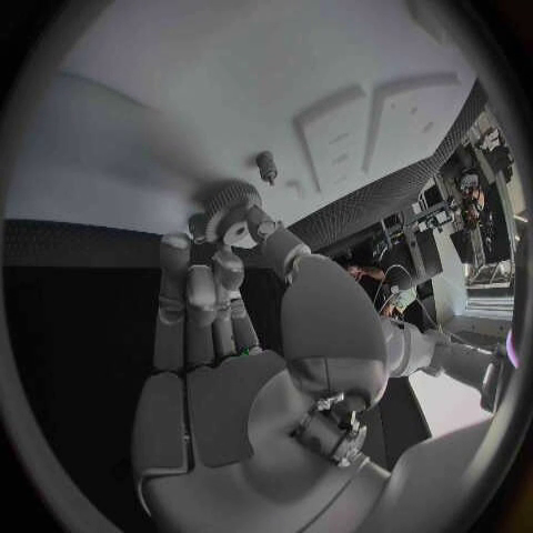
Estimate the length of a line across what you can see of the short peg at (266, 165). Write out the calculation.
Physical size ≈ 2.2 cm
Opposite edges: (262, 152), (272, 184)
Apparent size = √((272 − 262)² + (184 − 152)²) = 34 px
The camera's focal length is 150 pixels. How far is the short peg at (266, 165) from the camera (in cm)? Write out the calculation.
Distance = focal length × physical size ÷ apparent size = 150 × 2.2 ÷ 34 = 9.7 cm
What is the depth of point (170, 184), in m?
0.10
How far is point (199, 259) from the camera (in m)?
0.27
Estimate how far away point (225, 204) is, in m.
0.12
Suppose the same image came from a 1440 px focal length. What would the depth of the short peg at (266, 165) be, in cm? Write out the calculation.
Distance = focal length × physical size ÷ apparent size = 1440 × 2.2 ÷ 34 = 93.2 cm
